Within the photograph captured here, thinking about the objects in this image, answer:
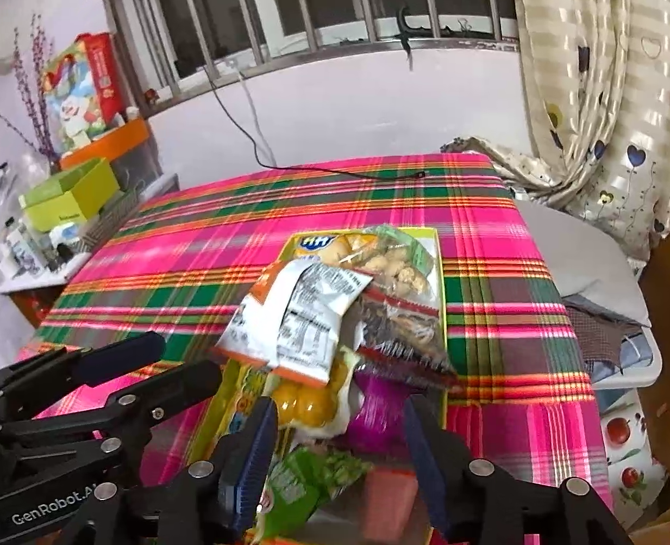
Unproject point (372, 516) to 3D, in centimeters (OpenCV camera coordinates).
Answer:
(1.9, 12.5, 13.8)

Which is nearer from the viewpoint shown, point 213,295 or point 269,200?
point 213,295

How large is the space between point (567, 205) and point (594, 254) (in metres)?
0.175

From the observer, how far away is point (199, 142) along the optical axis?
0.867 metres

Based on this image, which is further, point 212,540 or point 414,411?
point 414,411

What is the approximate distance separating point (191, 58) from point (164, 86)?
126mm

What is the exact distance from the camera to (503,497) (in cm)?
5.6

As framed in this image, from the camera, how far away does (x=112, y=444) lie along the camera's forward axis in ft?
0.235

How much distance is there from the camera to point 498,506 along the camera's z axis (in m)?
0.054

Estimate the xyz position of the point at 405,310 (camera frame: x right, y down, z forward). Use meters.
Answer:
(0.049, 0.026, 0.228)

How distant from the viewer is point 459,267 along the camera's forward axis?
1.044 feet

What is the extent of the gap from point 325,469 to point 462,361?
137 millimetres

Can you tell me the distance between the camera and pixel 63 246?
607 millimetres

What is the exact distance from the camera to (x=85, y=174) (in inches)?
24.12

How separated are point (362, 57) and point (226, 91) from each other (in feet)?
1.168

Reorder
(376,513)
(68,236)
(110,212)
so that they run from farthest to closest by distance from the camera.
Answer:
(110,212), (68,236), (376,513)

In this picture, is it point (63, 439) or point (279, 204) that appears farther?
point (279, 204)

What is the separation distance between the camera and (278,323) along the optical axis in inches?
7.78

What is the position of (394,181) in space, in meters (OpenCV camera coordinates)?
(0.092, -0.142, 0.503)

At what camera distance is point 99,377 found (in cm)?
14.1

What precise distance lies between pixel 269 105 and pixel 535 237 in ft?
2.274

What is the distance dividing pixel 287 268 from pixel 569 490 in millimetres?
197

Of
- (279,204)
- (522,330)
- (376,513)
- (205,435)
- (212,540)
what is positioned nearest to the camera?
(212,540)
